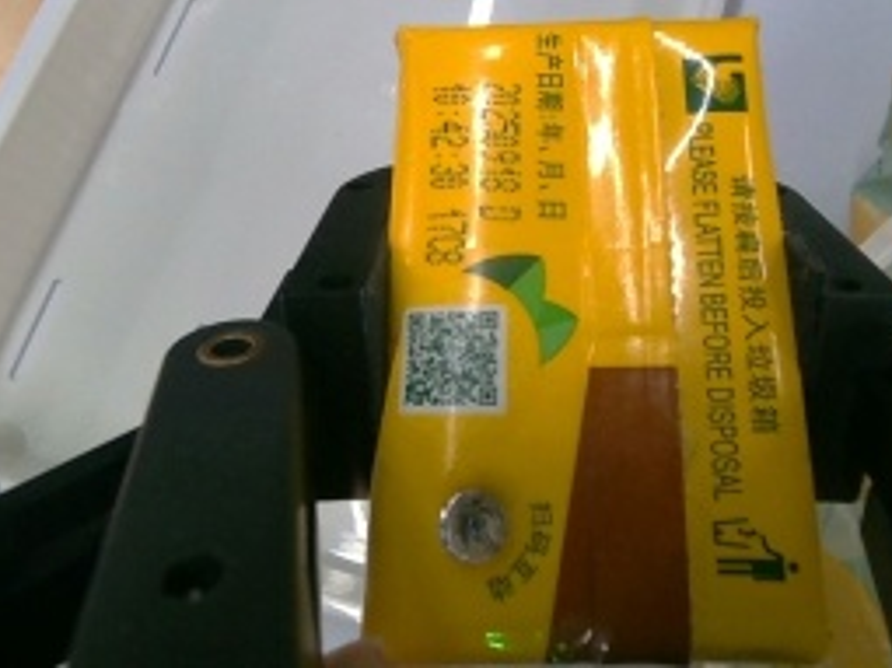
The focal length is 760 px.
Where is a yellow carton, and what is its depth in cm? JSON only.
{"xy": [596, 501], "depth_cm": 8.1}
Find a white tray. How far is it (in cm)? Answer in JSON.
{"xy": [194, 106], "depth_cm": 27.3}
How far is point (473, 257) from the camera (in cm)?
9.0
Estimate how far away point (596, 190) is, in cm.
9.2
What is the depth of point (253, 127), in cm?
27.0
